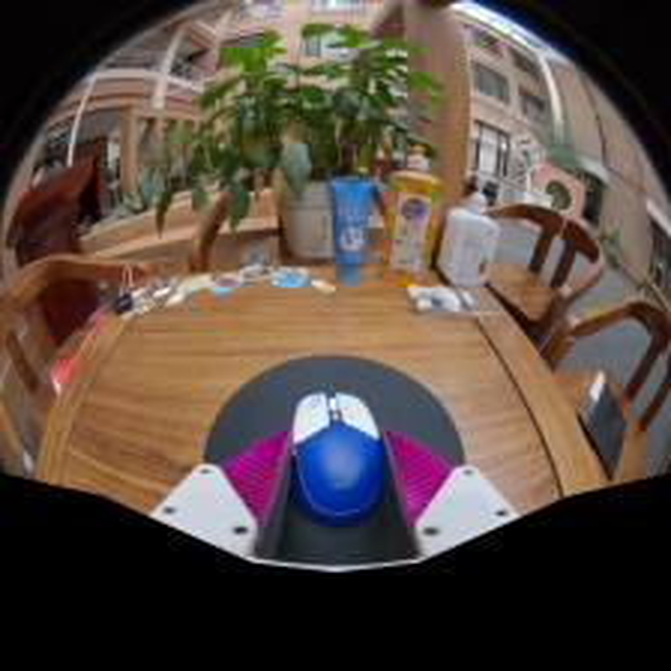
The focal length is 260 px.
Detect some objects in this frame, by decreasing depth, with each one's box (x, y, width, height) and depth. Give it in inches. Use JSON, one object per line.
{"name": "wooden chair", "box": [488, 204, 117, 140], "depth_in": 28.4}
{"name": "small sticker", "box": [240, 267, 36, 15], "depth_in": 16.6}
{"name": "small sticker", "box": [273, 267, 36, 21], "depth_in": 16.3}
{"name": "small sticker", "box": [210, 273, 30, 21], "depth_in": 15.9}
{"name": "small sticker", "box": [177, 276, 33, 18], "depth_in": 15.7}
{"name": "white plastic bottle", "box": [437, 192, 63, 93], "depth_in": 14.1}
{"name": "clear plastic bag", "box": [407, 285, 93, 33], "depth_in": 13.8}
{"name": "blue tube", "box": [330, 177, 44, 105], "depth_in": 13.0}
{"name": "black keychain", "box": [114, 267, 21, 48], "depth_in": 12.8}
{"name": "orange liquid soap bottle", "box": [377, 147, 66, 138], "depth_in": 12.3}
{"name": "round black mouse pad", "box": [204, 356, 260, 210], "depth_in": 8.6}

